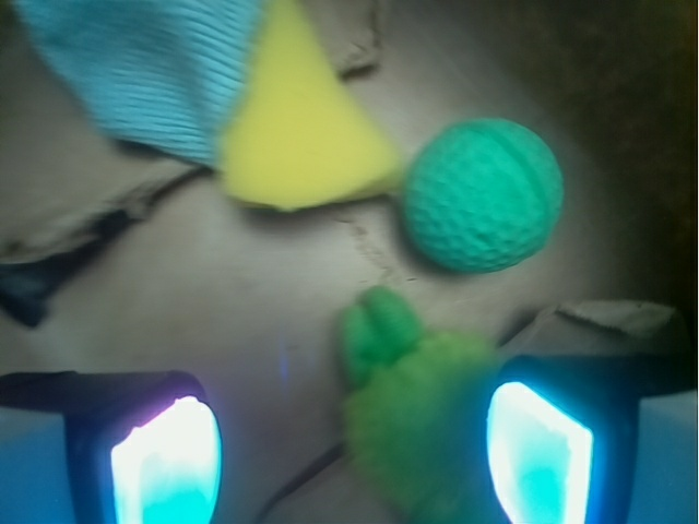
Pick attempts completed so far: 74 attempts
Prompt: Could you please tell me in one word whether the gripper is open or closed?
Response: Open

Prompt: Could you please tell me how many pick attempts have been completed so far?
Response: 74 attempts

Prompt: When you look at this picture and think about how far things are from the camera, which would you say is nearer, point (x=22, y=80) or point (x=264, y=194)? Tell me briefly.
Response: Point (x=264, y=194) is closer.

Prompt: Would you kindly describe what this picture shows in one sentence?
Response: A gripper with brightly glowing fingertips is above a worn, greyish surface holding a teal textured ball, a yellow wedge-shaped item, a blue ribbed cloth and a blurry green object.

